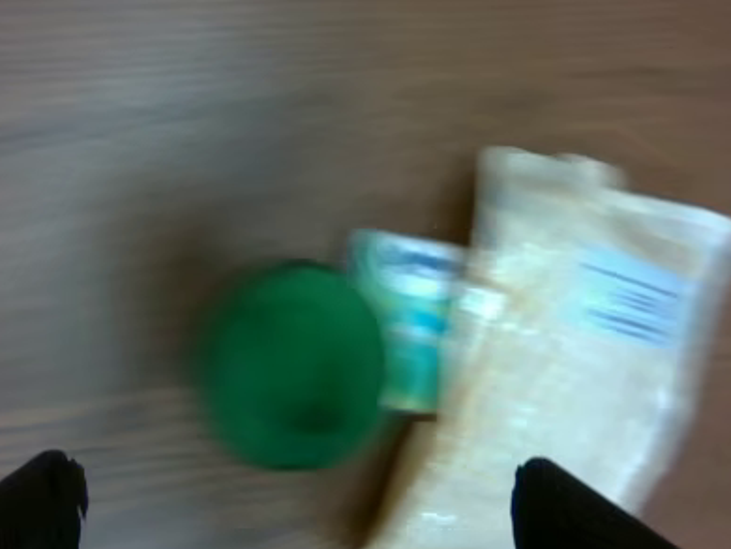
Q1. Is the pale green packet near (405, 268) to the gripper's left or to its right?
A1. Right.

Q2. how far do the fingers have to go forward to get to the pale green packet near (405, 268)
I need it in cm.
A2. ~15.6cm.

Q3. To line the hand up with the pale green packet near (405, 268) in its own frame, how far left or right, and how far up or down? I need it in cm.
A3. Right 3.8cm; down 3.5cm.

